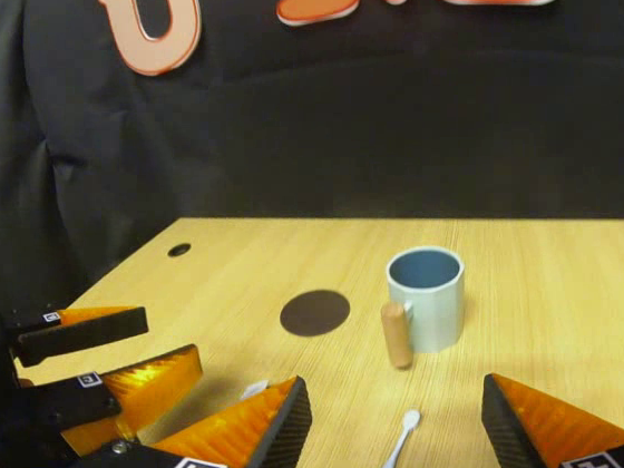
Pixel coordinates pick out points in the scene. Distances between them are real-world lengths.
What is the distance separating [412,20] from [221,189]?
1.701ft

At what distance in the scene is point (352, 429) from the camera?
0.258 m

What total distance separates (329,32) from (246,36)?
0.444 ft

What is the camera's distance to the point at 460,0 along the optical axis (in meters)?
0.314

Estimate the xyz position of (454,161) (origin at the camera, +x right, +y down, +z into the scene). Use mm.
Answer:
(206, -124, 486)

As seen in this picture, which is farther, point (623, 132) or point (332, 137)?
point (332, 137)

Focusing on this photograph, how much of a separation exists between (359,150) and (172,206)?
52.5 cm

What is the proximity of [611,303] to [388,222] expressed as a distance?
1.276ft

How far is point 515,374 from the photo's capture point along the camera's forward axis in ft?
0.843

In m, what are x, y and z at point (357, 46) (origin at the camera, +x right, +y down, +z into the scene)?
(0.048, -0.284, 0.415)

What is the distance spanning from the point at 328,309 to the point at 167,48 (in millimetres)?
556

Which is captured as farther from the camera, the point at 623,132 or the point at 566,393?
the point at 623,132

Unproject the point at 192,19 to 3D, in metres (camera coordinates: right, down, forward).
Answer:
(-0.218, -0.384, 0.460)

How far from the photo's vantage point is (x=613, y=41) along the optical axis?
0.253 m

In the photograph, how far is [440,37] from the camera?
0.362 meters

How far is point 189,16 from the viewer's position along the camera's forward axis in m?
0.456

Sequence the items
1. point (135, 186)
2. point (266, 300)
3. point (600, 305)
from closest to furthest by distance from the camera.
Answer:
point (600, 305) < point (266, 300) < point (135, 186)

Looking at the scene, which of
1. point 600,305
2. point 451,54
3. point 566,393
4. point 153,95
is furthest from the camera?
point 153,95

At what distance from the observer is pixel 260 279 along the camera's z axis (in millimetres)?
527

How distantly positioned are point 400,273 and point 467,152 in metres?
0.267

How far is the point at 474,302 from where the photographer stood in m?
0.367

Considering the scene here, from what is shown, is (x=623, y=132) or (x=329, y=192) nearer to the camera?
(x=623, y=132)

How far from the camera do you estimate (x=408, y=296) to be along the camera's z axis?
281 mm
